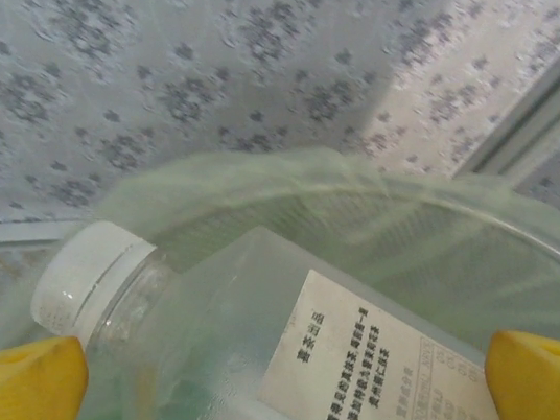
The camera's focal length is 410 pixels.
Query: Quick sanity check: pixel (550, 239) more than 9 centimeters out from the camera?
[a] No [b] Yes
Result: b
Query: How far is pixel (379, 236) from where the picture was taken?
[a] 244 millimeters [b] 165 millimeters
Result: b
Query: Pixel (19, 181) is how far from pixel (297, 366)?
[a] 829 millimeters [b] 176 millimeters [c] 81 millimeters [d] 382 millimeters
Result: d
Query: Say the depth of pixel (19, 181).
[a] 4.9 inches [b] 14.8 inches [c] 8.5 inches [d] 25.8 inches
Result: b
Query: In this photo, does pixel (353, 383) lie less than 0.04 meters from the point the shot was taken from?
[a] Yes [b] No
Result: b
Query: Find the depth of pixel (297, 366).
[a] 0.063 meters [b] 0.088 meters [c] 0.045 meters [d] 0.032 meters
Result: b
